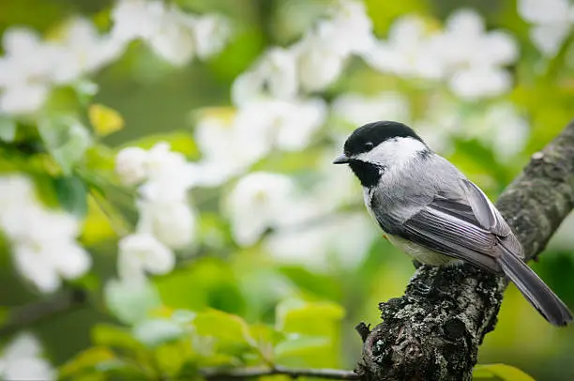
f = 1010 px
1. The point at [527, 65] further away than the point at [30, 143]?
Yes
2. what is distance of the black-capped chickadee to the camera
Roughly 16.8 in
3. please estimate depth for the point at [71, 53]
Roughly 19.0 in
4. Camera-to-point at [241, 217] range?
Roughly 18.6 in
